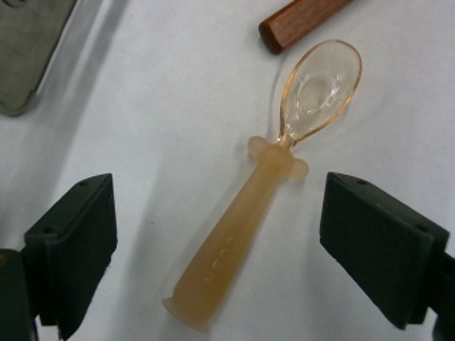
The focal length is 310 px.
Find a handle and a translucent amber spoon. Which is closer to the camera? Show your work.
Handle: pixel (199, 290), depth ≈ 12.1 cm
Translucent amber spoon: pixel (322, 85), depth ≈ 14.4 cm
Comparison: 12.1 < 14.4
Closer: handle
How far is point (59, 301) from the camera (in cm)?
6.7
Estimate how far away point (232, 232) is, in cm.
12.5
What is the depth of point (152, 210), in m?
0.135
